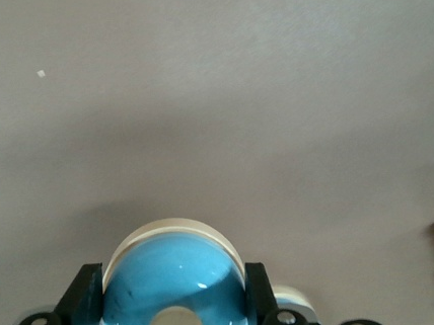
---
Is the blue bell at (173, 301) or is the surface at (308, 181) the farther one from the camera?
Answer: The surface at (308, 181).
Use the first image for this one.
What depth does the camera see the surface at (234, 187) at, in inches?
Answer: 11.6 inches.
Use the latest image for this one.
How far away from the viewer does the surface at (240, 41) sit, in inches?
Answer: 10.7 inches.
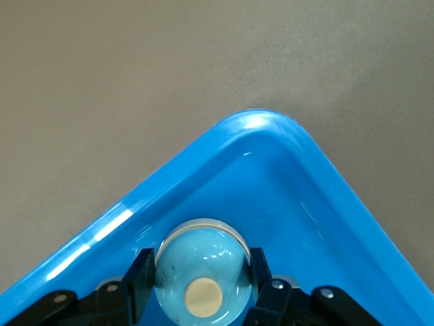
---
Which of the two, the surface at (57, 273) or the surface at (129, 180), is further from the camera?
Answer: The surface at (129, 180).
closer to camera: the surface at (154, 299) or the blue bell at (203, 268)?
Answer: The blue bell at (203, 268).
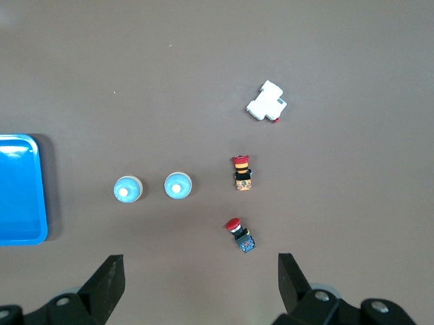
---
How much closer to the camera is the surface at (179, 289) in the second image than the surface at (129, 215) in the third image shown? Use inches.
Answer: 20.0 inches.
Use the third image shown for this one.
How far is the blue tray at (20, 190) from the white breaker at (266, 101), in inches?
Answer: 24.4 inches.
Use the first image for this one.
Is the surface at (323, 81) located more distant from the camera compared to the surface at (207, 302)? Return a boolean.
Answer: True
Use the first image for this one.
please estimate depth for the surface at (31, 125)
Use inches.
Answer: 11.0 inches.
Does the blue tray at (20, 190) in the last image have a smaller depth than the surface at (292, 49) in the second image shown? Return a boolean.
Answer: False
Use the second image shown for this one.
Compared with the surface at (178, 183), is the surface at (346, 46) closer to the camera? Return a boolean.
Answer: False
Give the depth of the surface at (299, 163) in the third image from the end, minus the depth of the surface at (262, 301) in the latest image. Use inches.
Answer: -14.5 inches.
